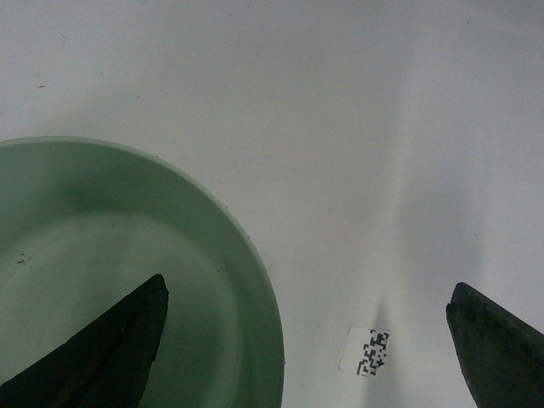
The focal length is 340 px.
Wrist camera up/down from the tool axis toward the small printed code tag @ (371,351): down
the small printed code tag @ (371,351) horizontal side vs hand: right
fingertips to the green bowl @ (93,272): 0.083 m
